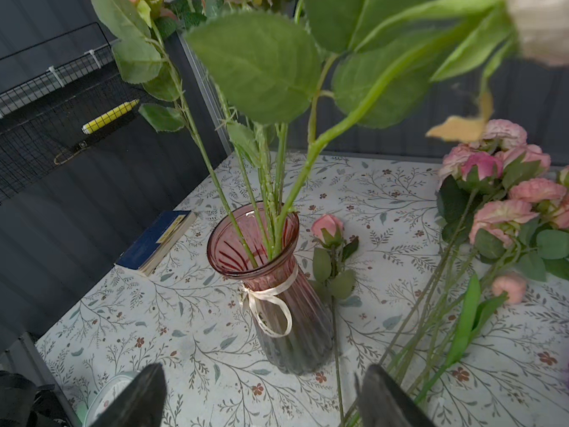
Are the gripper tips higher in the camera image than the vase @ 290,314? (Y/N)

N.

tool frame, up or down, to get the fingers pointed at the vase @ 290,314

You'd move down.

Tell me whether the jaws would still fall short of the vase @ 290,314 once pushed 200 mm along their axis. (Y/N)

N

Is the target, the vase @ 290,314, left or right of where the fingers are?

Pretty sure it's right.

